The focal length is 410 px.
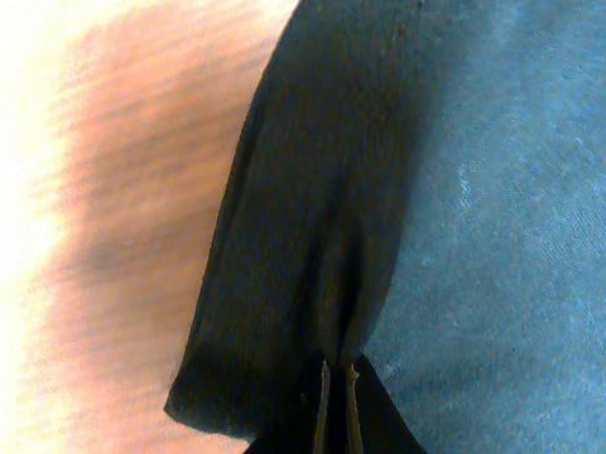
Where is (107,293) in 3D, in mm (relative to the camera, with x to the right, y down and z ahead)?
(-46, 16, 101)

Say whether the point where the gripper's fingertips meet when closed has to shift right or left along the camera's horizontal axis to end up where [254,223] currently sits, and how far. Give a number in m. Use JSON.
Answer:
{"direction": "left", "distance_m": 0.019}

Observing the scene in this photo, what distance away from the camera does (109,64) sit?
0.09 meters

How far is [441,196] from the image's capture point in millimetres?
86

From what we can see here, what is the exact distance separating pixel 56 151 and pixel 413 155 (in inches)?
3.07

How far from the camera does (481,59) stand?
0.258 feet

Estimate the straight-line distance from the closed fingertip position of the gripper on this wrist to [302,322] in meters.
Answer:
0.01

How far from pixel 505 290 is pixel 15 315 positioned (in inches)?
4.56

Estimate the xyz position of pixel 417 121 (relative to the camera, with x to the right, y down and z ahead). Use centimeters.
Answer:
(2.4, -2.2, 8.4)

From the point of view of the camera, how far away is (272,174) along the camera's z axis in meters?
0.09

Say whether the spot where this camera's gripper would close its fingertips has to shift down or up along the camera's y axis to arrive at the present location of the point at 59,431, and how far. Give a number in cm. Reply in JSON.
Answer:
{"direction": "down", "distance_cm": 1.9}

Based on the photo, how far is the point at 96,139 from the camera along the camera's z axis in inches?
3.67

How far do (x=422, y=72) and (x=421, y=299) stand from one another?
0.05 meters

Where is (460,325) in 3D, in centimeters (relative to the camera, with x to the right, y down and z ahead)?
(3.6, 2.2, 9.0)

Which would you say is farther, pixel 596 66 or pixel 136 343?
pixel 136 343

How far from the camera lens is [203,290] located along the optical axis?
0.318ft

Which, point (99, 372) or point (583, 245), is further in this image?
point (99, 372)

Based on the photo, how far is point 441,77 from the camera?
0.266 feet

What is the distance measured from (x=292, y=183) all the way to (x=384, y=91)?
2.7cm

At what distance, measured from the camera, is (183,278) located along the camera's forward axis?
9.8 cm

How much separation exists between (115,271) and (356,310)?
2.24 inches

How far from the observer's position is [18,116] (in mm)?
94

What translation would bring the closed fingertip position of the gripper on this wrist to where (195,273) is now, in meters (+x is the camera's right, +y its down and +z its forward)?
(-0.033, -0.023, 0.002)

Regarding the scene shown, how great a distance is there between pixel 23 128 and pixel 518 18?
0.11m
